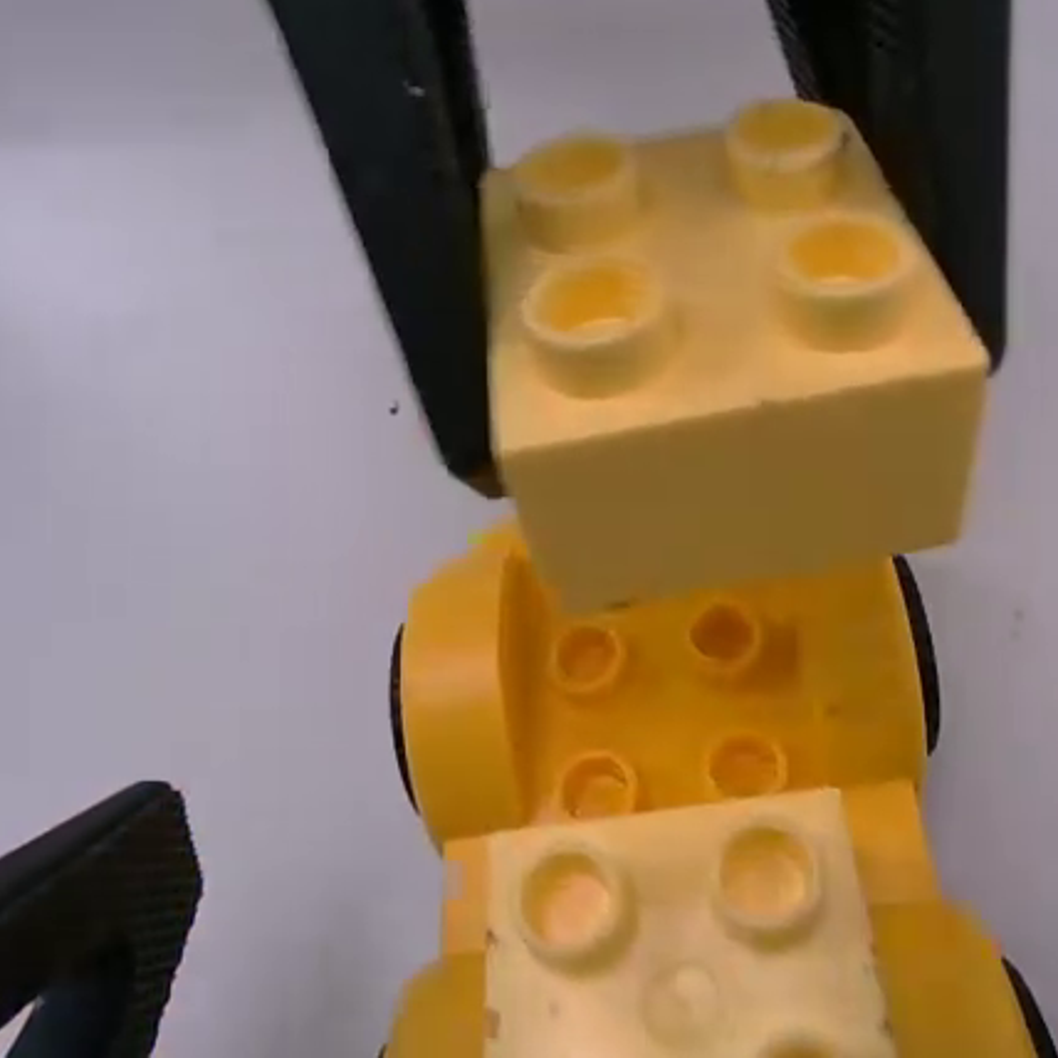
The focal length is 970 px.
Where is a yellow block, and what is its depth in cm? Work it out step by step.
Pixel: (745, 478)
Edge pixels: (489, 390), (959, 306)
Apparent span = sqrt((959 - 489)^2 + (390 - 306)^2) = 477 px
Physical span: about 3.2 cm
Distance = focal length * physical span / apparent span = 970 * 3.2 / 477 = 6.5 cm
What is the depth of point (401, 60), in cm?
6.4
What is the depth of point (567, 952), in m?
0.079
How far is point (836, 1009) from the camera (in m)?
0.075
